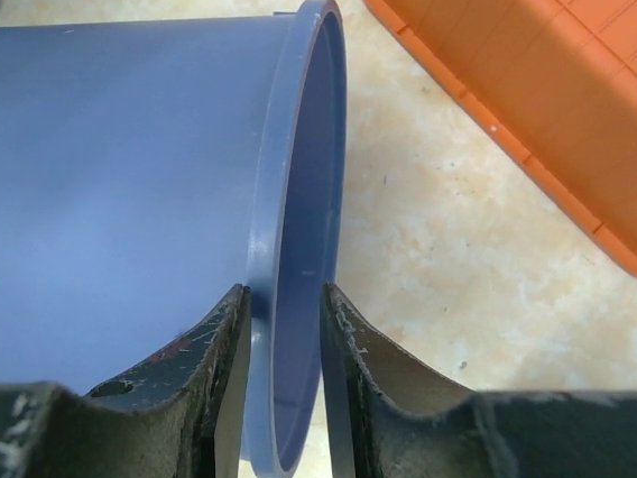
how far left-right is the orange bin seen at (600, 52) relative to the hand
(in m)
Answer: Right by 0.191 m
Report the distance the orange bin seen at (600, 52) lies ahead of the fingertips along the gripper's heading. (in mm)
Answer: Around 192 mm
